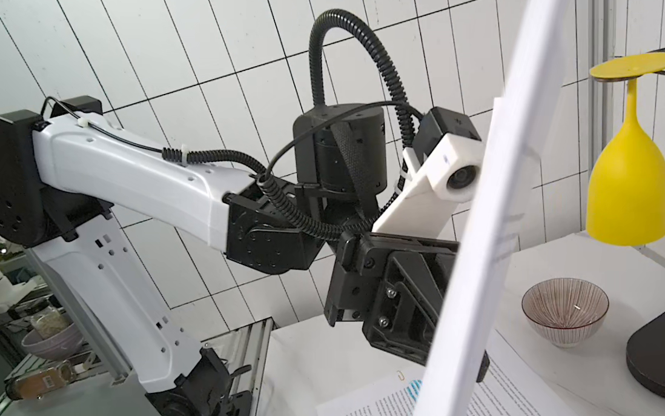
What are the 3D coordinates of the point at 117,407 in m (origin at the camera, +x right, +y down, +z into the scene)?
(-0.368, 0.327, 0.738)

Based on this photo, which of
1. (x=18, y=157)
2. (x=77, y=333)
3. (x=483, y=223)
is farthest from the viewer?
(x=77, y=333)

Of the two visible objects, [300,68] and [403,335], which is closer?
[403,335]

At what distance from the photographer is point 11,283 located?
1320 mm

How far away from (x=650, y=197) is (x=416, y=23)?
464 mm

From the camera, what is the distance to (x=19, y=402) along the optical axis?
0.851 m

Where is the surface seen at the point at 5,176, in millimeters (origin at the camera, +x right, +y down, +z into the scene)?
(-277, -21, 407)

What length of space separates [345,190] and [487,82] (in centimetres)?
53.1

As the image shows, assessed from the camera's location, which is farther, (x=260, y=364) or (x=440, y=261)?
(x=260, y=364)

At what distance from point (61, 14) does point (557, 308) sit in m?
0.827

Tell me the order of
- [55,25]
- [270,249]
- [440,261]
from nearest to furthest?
[440,261], [270,249], [55,25]

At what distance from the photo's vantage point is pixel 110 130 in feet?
1.412

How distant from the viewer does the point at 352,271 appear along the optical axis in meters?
0.274

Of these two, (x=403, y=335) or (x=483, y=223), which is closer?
(x=483, y=223)

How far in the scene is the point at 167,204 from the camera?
38.6 centimetres

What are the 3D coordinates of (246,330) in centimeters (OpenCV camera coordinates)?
(-16.8, 23.1, 82.9)

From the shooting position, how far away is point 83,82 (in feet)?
2.339

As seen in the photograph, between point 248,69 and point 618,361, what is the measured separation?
686mm

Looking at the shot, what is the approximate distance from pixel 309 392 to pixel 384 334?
0.399 metres

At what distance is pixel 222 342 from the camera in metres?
0.815

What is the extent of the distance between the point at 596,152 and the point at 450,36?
35.9cm

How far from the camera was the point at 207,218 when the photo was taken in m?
0.374

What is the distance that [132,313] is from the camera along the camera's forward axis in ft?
1.512
